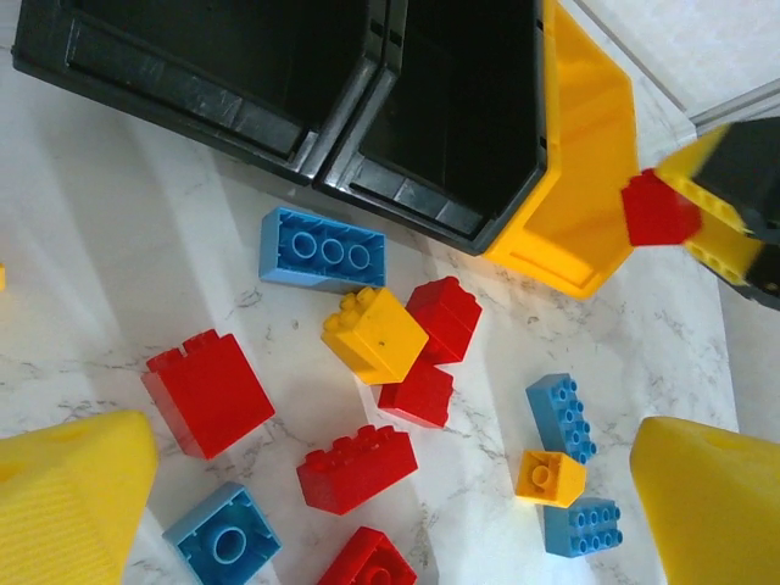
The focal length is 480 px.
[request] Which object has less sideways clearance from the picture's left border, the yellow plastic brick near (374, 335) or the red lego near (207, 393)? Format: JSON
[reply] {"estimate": "the red lego"}
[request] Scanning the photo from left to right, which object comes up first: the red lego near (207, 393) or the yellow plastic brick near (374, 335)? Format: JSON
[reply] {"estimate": "the red lego"}
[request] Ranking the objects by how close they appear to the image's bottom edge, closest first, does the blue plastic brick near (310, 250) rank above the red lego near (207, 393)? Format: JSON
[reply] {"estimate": "no"}
